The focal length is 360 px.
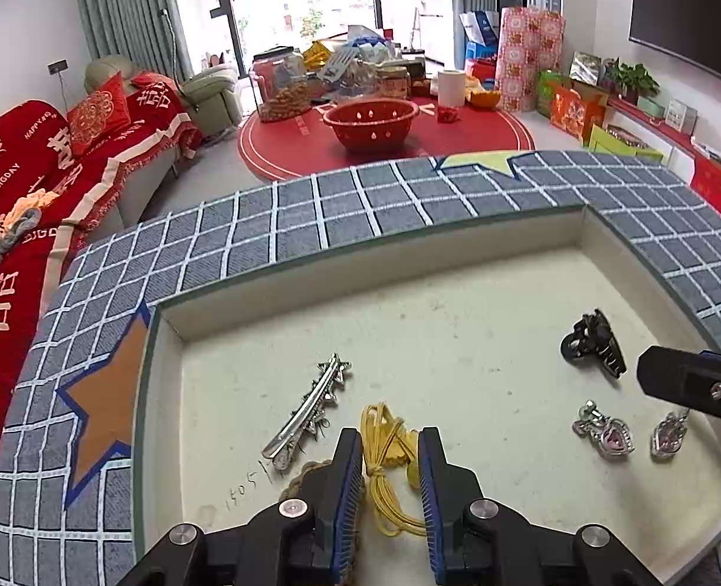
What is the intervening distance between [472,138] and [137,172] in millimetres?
1302

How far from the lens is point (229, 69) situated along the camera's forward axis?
2.10 meters

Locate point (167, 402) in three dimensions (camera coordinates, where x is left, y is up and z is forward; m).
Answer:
(0.104, -0.054, 0.169)

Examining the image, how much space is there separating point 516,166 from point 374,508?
13.09 inches

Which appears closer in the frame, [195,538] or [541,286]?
[195,538]

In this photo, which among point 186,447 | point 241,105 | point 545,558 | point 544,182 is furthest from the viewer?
point 241,105

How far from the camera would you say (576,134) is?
67.76 inches

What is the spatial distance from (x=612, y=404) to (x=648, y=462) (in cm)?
3.7

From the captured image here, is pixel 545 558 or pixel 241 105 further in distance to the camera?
pixel 241 105

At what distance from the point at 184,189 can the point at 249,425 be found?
1924 mm

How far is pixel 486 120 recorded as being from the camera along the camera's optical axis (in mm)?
761

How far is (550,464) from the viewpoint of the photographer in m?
0.13

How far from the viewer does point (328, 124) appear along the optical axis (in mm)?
615

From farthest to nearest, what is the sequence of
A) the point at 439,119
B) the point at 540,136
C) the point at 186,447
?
1. the point at 540,136
2. the point at 439,119
3. the point at 186,447

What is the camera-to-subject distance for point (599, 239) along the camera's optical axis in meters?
0.21

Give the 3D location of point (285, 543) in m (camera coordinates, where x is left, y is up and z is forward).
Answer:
(0.017, -0.050, 0.060)

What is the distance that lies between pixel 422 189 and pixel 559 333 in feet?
0.59

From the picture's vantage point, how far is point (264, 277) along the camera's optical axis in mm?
198

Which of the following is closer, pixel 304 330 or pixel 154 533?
pixel 154 533

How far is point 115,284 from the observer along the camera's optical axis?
282mm

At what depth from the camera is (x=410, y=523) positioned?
119 millimetres

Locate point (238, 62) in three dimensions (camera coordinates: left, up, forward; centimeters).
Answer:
(149.0, 280.8, 356.6)

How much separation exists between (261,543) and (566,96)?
239.5 centimetres
